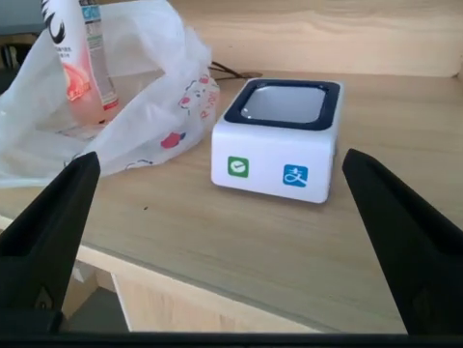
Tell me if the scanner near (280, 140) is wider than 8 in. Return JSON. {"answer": false}
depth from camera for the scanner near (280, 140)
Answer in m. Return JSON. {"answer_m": 0.249}
